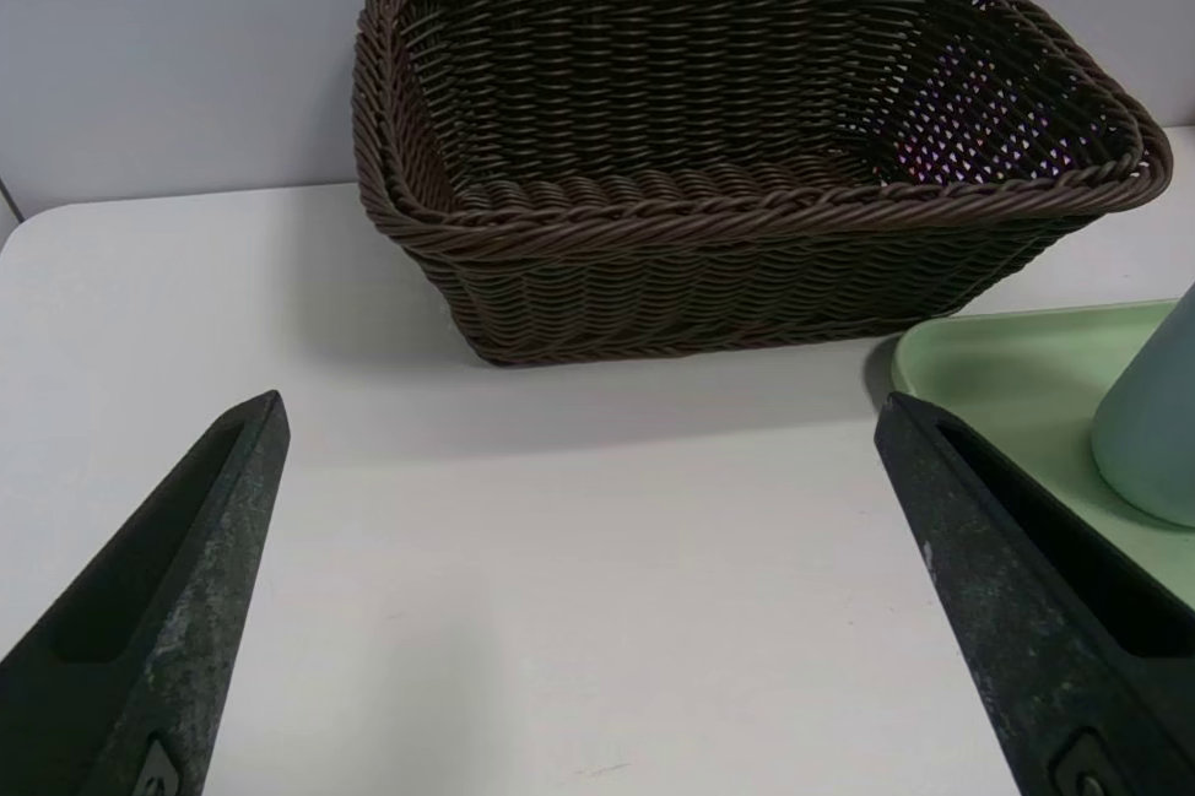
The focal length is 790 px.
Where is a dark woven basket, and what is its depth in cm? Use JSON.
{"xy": [715, 283], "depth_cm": 30.4}
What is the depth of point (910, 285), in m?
0.317
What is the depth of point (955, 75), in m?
0.373
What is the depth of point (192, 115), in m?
0.413
